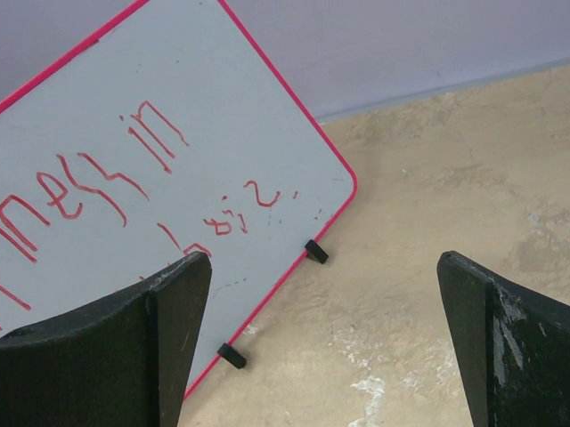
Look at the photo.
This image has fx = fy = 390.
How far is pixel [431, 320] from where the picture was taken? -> around 37.7 cm
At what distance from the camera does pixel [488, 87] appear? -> around 54.3 cm
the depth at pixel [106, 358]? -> around 8.5 cm
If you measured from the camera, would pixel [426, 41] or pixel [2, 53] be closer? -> pixel [426, 41]
